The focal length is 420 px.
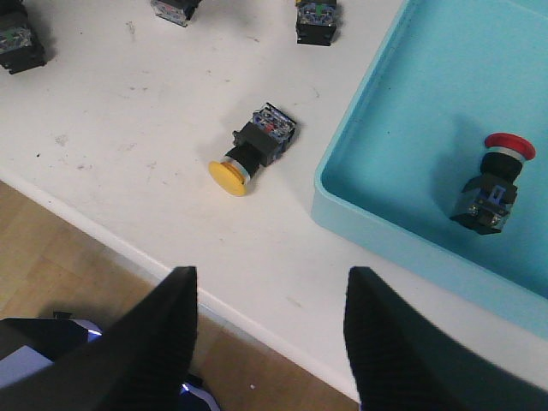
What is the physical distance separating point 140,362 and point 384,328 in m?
0.05

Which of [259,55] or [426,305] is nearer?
[426,305]

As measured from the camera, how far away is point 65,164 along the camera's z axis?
368mm

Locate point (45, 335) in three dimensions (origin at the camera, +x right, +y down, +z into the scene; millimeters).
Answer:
(-472, 292, 890)

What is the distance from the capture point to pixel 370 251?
0.35 m

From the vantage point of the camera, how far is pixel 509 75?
403mm

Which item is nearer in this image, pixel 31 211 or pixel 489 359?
pixel 489 359

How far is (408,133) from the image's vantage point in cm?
38.1

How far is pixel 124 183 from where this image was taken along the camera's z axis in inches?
14.34

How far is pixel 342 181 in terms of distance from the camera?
366 mm

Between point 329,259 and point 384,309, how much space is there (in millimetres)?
265

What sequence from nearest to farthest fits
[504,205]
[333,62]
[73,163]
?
[504,205] → [73,163] → [333,62]

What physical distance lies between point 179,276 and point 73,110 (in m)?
0.33

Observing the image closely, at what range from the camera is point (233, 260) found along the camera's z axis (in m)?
0.35

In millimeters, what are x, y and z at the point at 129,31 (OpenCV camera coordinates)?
(-135, -157, 407)

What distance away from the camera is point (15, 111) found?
1.245 feet

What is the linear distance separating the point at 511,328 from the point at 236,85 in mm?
312

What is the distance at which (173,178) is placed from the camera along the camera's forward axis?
0.37m

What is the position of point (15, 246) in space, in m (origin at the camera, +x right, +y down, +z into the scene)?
(-0.667, 0.132, 1.112)

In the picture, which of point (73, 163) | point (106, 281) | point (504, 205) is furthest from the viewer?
point (106, 281)

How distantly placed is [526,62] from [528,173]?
11.5 cm

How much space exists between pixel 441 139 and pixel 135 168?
272 millimetres

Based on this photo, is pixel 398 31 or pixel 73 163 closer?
pixel 398 31
